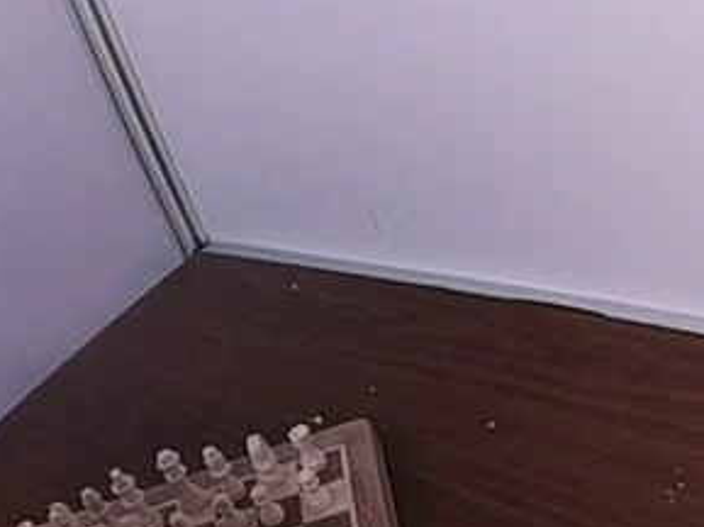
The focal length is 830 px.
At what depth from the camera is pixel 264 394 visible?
0.671 m

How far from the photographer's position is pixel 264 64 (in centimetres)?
76.7

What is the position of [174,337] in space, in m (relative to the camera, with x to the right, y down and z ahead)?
(-0.177, 0.070, 0.807)

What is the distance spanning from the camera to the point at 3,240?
0.845 meters

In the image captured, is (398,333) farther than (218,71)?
No

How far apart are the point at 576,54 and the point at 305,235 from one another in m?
0.395

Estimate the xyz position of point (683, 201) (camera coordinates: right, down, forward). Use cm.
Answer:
(23.2, -4.8, 55.2)

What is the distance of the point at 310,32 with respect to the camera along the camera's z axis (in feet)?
2.316

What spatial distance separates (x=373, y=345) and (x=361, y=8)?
27.6 centimetres

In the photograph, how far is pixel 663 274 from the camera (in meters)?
0.595

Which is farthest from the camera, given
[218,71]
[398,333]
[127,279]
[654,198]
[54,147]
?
[127,279]

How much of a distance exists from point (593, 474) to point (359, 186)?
0.383 meters

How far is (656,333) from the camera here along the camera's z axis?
1.895ft

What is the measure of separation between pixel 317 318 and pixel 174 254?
33.4cm

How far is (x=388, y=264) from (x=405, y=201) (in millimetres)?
77

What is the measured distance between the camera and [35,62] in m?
0.849

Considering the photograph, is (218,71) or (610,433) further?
(218,71)

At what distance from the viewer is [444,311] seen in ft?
2.267

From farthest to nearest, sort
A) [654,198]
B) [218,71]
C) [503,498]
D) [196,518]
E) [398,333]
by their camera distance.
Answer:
[218,71] → [398,333] → [654,198] → [196,518] → [503,498]

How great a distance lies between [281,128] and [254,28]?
10.5cm

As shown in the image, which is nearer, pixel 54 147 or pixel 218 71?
pixel 218 71

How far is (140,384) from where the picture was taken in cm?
75.3

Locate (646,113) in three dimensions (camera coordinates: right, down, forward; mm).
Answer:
(198, -106, 536)
